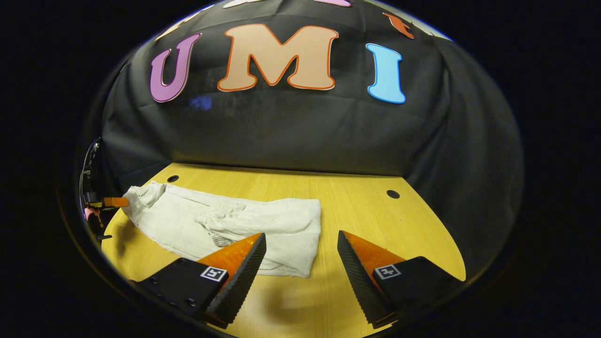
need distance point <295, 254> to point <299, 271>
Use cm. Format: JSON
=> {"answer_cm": 4.2}
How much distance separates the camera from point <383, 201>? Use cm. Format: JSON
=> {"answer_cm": 45.2}
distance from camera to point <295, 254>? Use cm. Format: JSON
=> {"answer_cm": 25.8}
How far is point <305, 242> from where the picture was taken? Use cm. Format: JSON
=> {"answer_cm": 28.0}
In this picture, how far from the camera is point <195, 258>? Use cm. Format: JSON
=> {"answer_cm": 21.1}
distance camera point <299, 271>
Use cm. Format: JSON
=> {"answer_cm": 23.1}
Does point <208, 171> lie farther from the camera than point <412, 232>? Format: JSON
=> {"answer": true}
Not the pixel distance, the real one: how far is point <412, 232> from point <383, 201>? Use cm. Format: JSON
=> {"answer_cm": 16.5}
